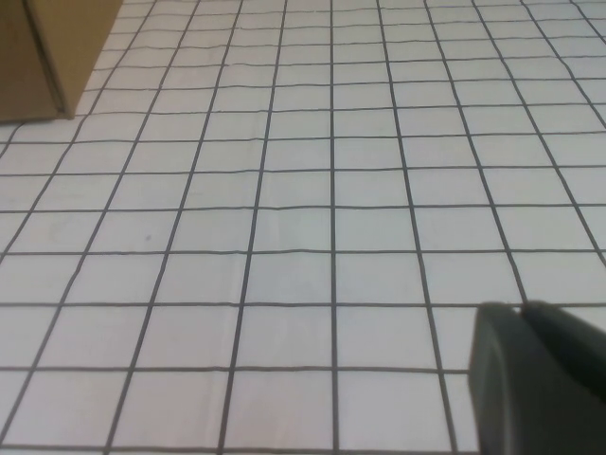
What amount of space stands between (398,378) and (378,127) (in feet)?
0.697

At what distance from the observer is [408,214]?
342 mm

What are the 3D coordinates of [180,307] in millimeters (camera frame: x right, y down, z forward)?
(-59, 38, 296)

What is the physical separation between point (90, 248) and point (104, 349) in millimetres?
77

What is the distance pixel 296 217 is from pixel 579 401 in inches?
10.91

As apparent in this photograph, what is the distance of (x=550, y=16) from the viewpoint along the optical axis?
21.39 inches

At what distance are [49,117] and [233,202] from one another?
0.182m

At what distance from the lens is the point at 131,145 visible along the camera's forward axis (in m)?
0.414

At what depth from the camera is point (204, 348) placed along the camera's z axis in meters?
0.276

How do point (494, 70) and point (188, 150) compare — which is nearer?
point (188, 150)

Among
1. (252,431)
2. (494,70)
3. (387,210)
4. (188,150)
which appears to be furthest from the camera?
(494,70)

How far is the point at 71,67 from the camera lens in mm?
447

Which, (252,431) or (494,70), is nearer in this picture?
(252,431)

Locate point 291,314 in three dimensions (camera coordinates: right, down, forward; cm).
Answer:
(-0.2, 4.1, 28.9)

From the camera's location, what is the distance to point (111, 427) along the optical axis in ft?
0.813

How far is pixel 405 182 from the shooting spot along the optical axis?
36.5cm

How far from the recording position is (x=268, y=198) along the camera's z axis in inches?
14.18

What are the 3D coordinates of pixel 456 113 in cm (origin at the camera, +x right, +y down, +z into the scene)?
(11.9, -8.9, 42.3)

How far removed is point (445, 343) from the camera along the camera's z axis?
271 mm

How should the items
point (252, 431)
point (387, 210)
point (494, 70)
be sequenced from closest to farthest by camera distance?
point (252, 431) → point (387, 210) → point (494, 70)

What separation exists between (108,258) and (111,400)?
0.312ft

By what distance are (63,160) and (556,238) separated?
32.3cm

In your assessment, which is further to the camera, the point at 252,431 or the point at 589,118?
the point at 589,118
